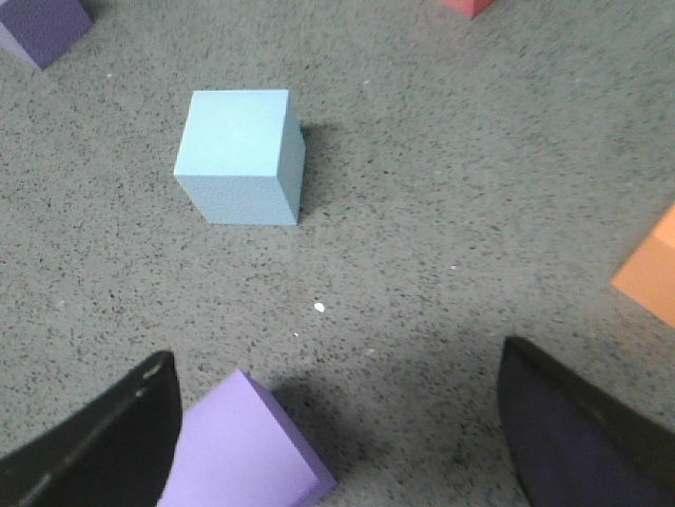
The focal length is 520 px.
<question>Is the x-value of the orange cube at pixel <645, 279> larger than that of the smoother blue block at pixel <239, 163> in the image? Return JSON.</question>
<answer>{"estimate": "yes"}</answer>
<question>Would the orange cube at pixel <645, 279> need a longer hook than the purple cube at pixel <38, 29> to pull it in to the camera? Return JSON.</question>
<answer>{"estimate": "no"}</answer>
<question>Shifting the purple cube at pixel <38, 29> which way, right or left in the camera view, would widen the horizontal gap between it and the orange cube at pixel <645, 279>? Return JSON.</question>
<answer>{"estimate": "left"}</answer>
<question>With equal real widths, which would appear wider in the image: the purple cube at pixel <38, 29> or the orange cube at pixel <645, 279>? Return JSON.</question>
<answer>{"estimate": "the orange cube"}</answer>
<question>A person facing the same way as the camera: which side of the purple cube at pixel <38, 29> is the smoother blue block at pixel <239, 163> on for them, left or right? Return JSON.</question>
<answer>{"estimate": "right"}</answer>
